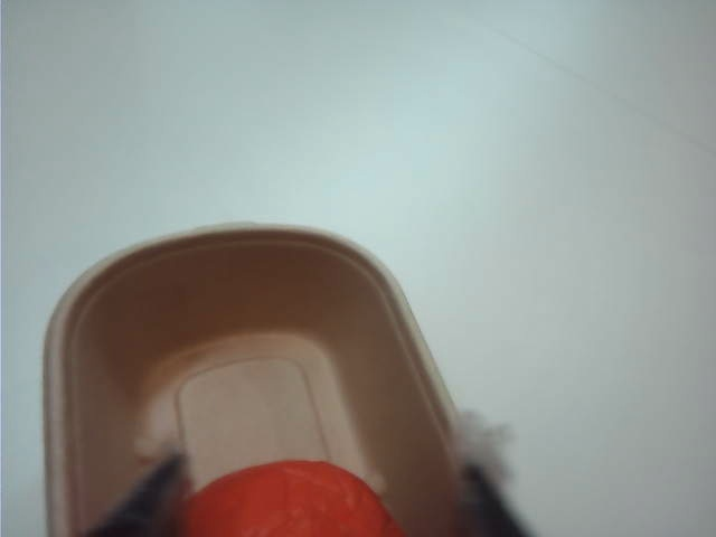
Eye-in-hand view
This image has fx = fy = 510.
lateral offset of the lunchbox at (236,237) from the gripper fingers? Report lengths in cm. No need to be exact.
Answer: 4 cm left
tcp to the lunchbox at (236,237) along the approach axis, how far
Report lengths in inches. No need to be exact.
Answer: About 4 in
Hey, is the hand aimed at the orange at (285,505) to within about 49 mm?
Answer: Yep
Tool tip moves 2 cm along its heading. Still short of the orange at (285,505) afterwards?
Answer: Nope
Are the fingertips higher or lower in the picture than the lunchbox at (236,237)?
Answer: Lower
